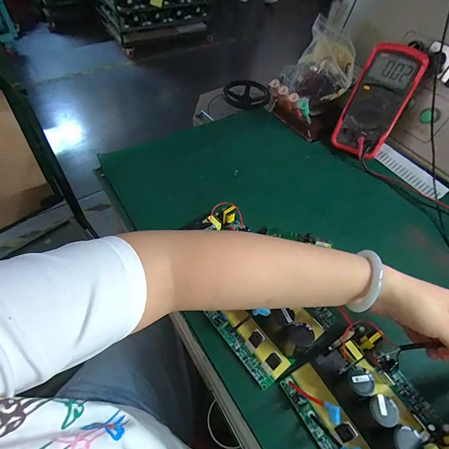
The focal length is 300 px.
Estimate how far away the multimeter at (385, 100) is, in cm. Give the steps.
Edge pixels: (407, 45), (350, 153)
Physical size ≈ 23.6 cm
Size in the image = √((407 − 350)² + (153 − 45)²) = 122 px
Depth = focal length × physical size ÷ size in the image = 300 × 23.6 ÷ 122 = 58.0 cm
